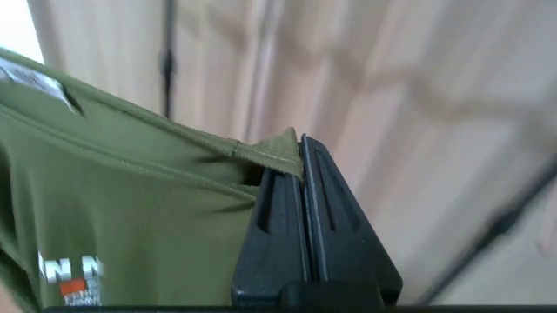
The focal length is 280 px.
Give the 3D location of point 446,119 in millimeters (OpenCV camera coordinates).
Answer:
(406, -88, 672)

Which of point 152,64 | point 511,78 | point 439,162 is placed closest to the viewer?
point 511,78

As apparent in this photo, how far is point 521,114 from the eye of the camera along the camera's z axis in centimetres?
59.7

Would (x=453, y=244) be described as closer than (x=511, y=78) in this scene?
No

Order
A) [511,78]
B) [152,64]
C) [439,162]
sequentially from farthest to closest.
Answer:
1. [152,64]
2. [439,162]
3. [511,78]

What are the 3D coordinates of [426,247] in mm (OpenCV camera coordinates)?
(448, 275, 846)

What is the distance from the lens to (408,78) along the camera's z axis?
66.3 centimetres

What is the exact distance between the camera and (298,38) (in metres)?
0.73

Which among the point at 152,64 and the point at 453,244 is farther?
the point at 152,64

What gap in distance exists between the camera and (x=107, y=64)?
1.11 metres

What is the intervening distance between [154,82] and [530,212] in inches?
47.15

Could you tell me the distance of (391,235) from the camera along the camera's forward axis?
2.900 feet

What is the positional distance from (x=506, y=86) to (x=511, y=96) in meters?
0.03

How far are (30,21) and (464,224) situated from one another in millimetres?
1779

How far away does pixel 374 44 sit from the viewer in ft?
2.21

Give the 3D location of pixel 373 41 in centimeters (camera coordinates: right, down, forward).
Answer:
(23.0, -27.4, 67.2)

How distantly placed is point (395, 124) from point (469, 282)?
1.754 feet

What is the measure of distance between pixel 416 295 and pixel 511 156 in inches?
22.07

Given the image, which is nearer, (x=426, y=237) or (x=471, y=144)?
(x=471, y=144)

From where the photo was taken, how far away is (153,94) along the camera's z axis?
42.06 inches

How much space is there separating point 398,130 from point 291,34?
374 millimetres

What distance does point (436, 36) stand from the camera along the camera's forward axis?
1.970 ft

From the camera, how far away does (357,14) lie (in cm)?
64.3
